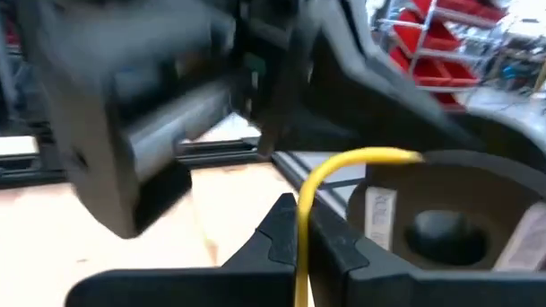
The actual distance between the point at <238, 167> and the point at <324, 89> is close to 47.3 centimetres.
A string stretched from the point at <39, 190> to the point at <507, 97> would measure 558.3 centimetres.
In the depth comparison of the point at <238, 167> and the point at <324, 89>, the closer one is the point at <324, 89>.
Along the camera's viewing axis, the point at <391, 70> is 11.7 centimetres out.
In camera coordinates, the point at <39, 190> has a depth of 42.2 centimetres.
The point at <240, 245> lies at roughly 38.5 centimetres from the camera.
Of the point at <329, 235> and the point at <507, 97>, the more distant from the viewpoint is the point at <507, 97>.
